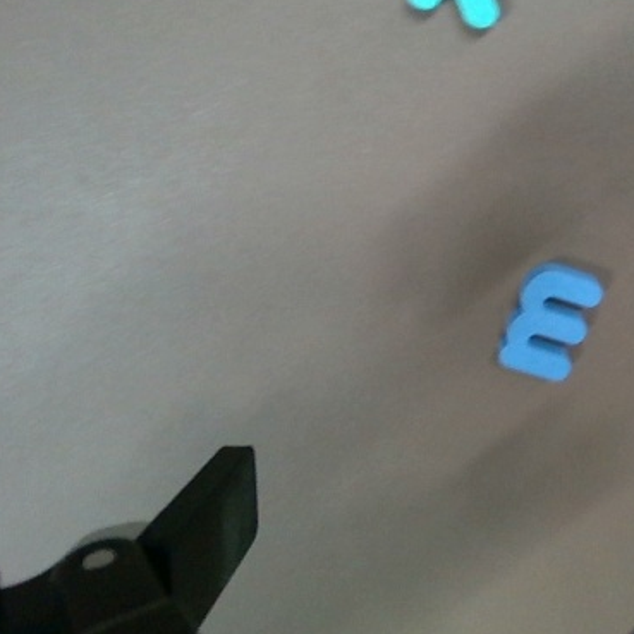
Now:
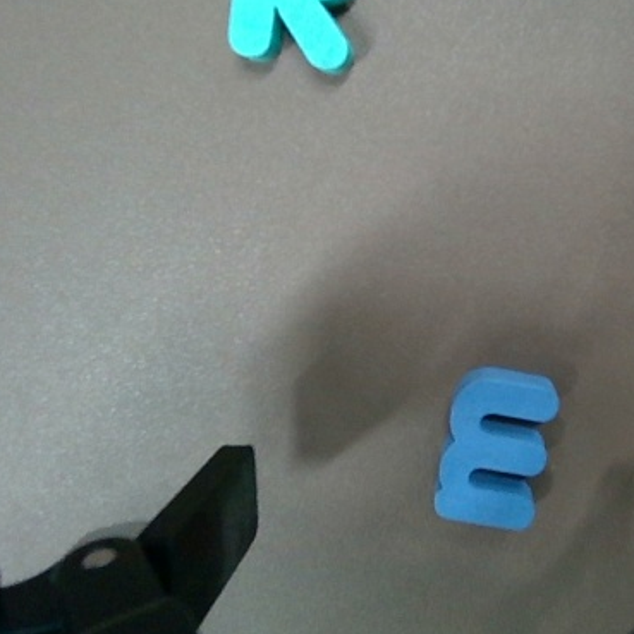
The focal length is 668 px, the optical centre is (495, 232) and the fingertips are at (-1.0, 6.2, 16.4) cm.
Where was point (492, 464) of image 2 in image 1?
[545, 333]
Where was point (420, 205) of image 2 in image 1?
[523, 137]
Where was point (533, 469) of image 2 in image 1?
[574, 340]
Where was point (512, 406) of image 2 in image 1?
[568, 293]
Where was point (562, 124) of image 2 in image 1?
out of view
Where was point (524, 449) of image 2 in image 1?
[570, 324]
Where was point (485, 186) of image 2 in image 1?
[573, 129]
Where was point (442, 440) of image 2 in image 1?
[512, 310]
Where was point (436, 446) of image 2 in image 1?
[506, 313]
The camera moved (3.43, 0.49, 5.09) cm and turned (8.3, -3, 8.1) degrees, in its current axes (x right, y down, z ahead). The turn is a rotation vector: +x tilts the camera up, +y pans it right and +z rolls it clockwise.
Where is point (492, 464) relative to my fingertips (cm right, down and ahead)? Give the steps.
Match in image 1: (545, 333)
Lens distortion: small
With the camera's turn undone = (545, 333) rotated by (-8.3, 3, -8.1) degrees = (604, 425)
Disparity in x = 604 − 492 = 112 px
Pixels from centre = 604 − 495 = 109 px
Depth = (focal length × move right − pixels from centre × move ahead) ÷ disparity = (668 × 3.43 − 109 × 5.09) ÷ 112 = (2291.24 − 554.81) ÷ 112 = 1736.43 ÷ 112 = 15.5 cm
Right of the camera = (x − centre x) × depth ÷ focal length = (492 − 495) × 15.5 ÷ 668 = -0.1 cm
Down from the camera = (y − centre y) × depth ÷ focal length = (464 − 232) × 15.5 ÷ 668 = 5.4 cm
Offset = (right, down, depth) − fingertips = (-0.1, 5.4, 15.5) − (-1.0, 6.2, 16.4) = (0.9, -0.8, -0.9) cm
Between the fingers? yes
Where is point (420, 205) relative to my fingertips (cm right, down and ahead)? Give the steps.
Match in image 1: (523, 137)
Lens distortion: small
With the camera's turn undone = (523, 137) rotated by (-8.3, 3, -8.1) degrees = (551, 229)
Disparity in x = 551 − 420 = 131 px
Pixels from centre = 551 − 495 = 56 px
Depth = (focal length × move right − pixels from centre × move ahead) ÷ disparity = (668 × 3.43 − 56 × 5.09) ÷ 131 = (2291.24 − 285.04) ÷ 131 = 2006.2 ÷ 131 = 15.3 cm
Right of the camera = (x − centre x) × depth ÷ focal length = (420 − 495) × 15.3 ÷ 668 = -1.7 cm
Down from the camera = (y − centre y) × depth ÷ focal length = (205 − 232) × 15.3 ÷ 668 = -0.6 cm
Offset = (right, down, depth) − fingertips = (-1.7, -0.6, 15.3) − (-1.0, 6.2, 16.4) = (-0.7, -6.8, -1.1) cm
Between the fingers? no
